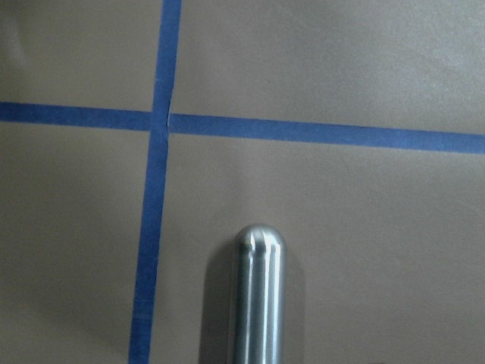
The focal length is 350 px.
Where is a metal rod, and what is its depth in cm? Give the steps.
Pixel: (258, 286)
Opposite edges: (232, 293), (283, 296)
Span in the image = √((283 − 232)² + (296 − 293)²) = 51 px
Physical span ≈ 2.2 cm
Depth = focal length × physical span ÷ span in the image = 350 × 2.2 ÷ 51 = 15.1 cm
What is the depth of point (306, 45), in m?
0.18
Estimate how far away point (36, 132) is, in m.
0.17
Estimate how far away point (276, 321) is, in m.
0.15
